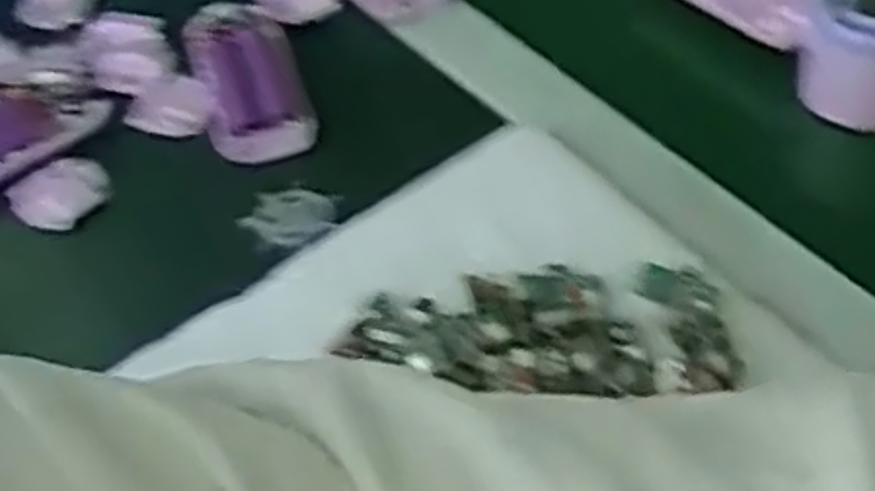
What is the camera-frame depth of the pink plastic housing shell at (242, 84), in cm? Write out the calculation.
Opposite edges: (225, 4), (271, 164)
True size parallel to the image plane ≈ 8.4 cm
Size in the image = √((271 − 225)² + (164 − 4)²) = 166 px
Focal length ≈ 1120 px
Distance from the camera = focal length × true size / size in the image = 1120 × 8.4 / 166 = 56.7 cm
